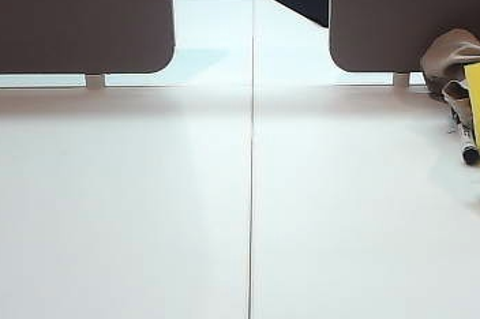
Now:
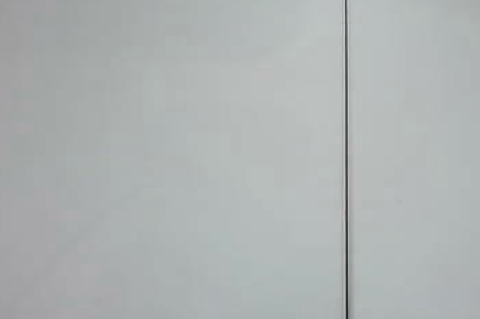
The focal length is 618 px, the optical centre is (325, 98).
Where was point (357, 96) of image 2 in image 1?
out of view
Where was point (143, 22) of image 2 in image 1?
[54, 297]
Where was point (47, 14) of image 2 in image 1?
out of view
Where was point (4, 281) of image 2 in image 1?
out of view
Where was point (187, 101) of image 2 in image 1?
out of view
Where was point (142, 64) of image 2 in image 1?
out of view
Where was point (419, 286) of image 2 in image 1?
out of view
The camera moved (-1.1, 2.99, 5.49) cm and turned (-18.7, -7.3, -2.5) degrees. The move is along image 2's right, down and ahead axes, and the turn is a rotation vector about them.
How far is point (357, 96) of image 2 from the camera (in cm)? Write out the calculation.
In image 1: out of view, so can't triangulate
Depth by eye ≈ 32.7 cm
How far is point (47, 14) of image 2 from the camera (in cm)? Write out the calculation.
In image 1: out of view, so can't triangulate
Depth by eye ≈ 39.0 cm
